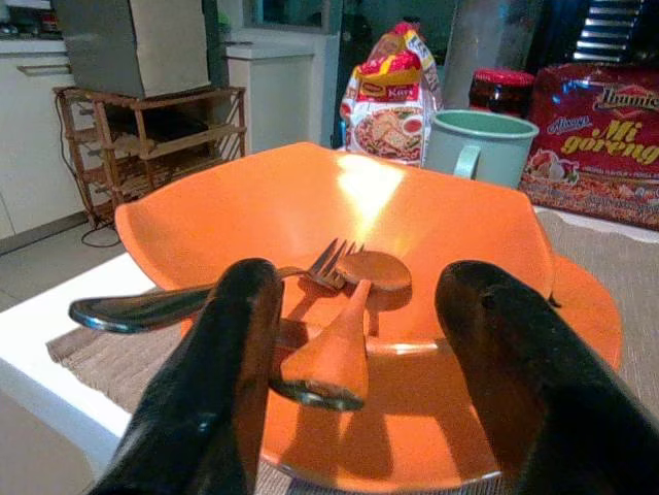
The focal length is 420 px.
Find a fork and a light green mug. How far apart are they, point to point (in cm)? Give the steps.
Fork: pixel (140, 314), depth ≈ 10.3 cm
Light green mug: pixel (477, 144), depth ≈ 29.6 cm
Gap in the image plane ≈ 17.4 cm
Depth gap = 29.6 - 10.3 = 19.3 cm
Distance = √(gap in the image plane² + depth gap²) = √(17.4² + 19.3²) = 26.0 cm
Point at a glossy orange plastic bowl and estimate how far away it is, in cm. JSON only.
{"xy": [275, 205], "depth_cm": 25.4}
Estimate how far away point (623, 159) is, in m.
0.339
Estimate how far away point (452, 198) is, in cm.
24.3
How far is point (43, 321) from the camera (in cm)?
21.0
